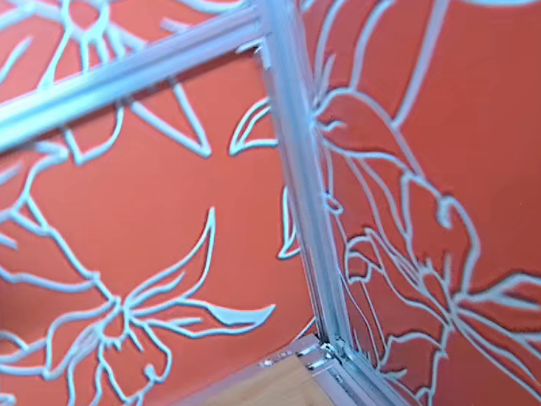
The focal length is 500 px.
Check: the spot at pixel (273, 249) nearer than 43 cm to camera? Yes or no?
no
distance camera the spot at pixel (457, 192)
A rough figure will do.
38 cm
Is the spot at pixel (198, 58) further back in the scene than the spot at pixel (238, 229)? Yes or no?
no
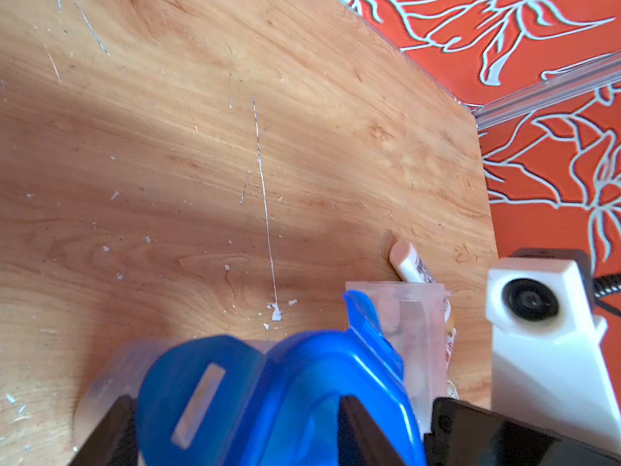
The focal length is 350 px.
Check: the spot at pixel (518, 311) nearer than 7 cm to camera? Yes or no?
no
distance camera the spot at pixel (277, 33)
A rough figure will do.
33 cm
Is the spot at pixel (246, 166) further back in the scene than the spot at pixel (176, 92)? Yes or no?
yes
